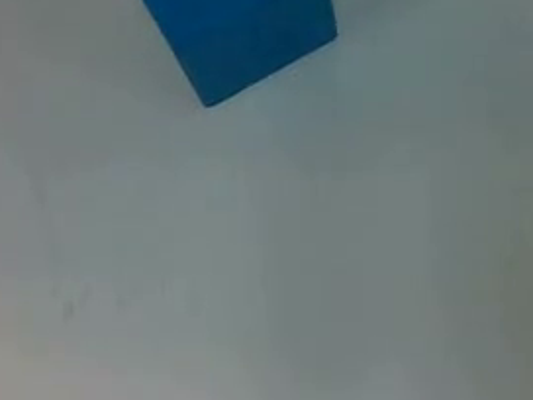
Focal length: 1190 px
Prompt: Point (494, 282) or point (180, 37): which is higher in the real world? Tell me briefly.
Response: Point (180, 37) is higher.

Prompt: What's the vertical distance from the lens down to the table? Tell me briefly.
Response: The camera is at 35.8 cm.

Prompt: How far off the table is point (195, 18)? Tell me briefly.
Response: It's 4.8 cm up.

